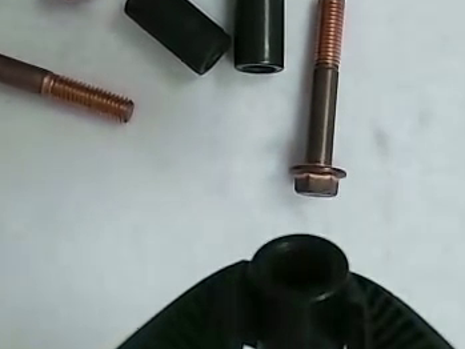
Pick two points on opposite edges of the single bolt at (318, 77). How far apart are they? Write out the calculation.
Physical size ≈ 6.9 cm
Edge pixels: (318, 8), (318, 196)
Size in pixels = 196 − 8 = 188 px
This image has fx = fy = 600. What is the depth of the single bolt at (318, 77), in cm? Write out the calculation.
Depth = focal length × physical size / size in pixels = 600 × 6.9 / 188 = 22.0 cm
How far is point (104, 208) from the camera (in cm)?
21.6
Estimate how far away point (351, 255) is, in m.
0.222
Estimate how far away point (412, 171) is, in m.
0.224
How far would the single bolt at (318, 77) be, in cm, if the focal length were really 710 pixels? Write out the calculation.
Depth = focal length × physical size / size in pixels = 710 × 6.9 / 188 = 26.1 cm
